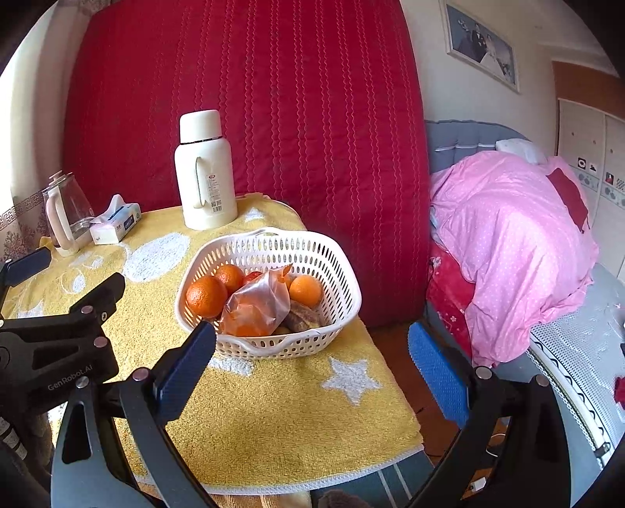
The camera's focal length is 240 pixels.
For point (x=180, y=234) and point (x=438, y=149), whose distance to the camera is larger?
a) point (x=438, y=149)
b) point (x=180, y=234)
a)
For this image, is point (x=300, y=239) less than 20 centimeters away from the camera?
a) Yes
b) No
b)
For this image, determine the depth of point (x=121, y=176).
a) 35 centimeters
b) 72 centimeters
b)
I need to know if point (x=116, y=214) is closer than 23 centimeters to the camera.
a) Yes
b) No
b)
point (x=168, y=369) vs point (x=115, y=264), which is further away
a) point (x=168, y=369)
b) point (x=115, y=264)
b)
